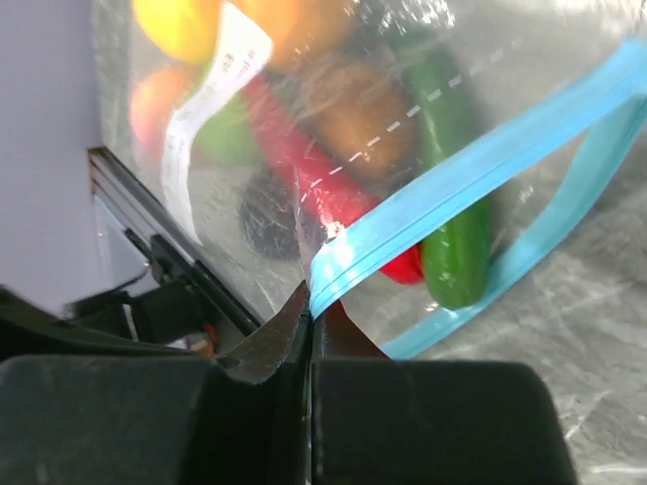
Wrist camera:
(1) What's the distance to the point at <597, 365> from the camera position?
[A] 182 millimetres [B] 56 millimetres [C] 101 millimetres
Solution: A
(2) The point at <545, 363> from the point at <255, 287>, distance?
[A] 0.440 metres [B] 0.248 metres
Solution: B
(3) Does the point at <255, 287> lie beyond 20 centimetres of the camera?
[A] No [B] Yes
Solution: B
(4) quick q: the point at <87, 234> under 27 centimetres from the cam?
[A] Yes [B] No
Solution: B
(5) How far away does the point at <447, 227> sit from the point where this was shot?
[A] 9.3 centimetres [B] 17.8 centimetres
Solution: B
